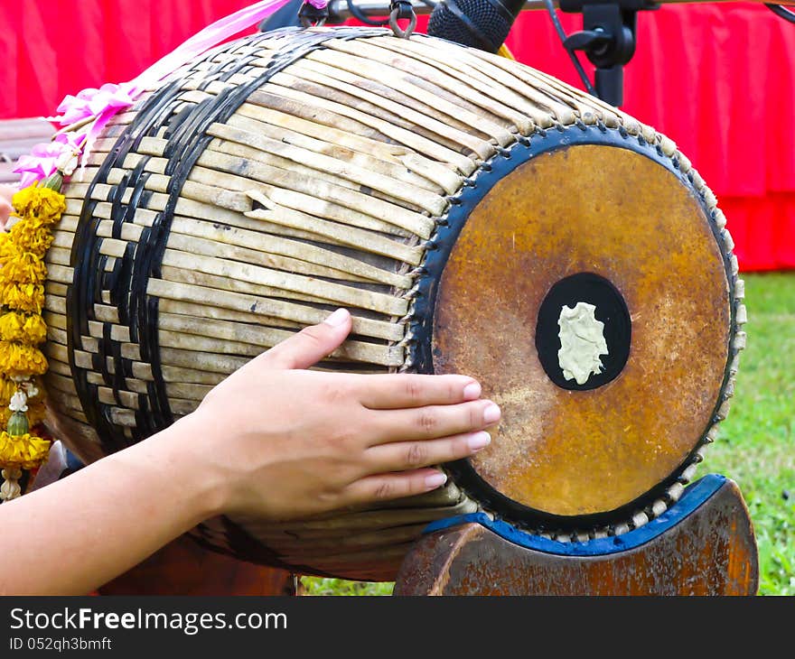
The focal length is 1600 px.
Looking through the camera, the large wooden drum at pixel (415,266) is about 0.846m away.
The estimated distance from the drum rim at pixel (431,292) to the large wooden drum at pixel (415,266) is 0.016m.
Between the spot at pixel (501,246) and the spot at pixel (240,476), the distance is 0.187m.
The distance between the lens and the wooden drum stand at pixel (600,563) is 0.887m.
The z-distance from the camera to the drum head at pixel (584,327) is 0.891m.
